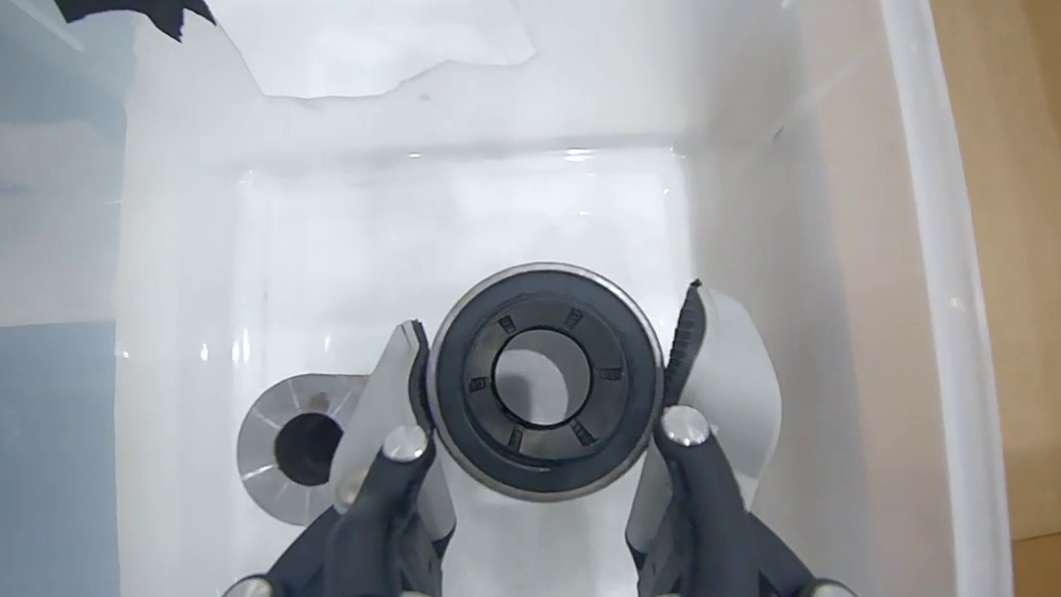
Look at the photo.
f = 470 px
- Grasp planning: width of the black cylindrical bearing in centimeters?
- 4.9 cm
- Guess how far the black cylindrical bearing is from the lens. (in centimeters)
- 9.8 cm
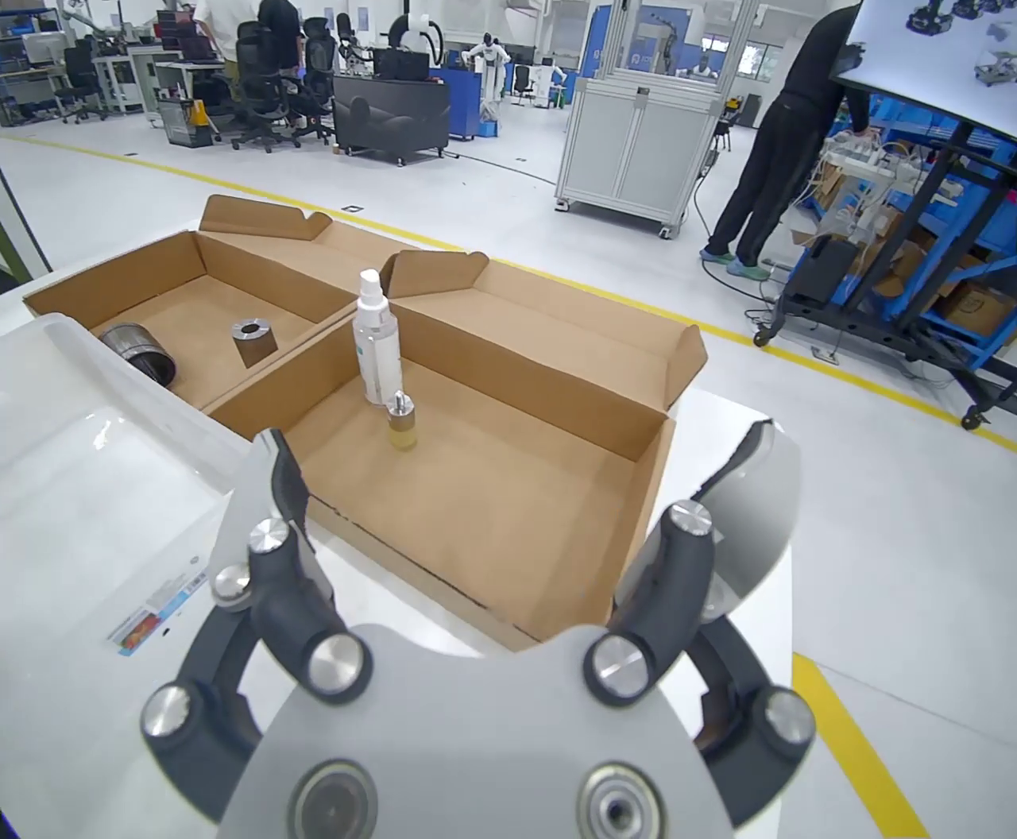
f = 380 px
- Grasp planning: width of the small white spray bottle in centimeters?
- 3.9 cm
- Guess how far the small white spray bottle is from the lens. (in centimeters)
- 33.4 cm
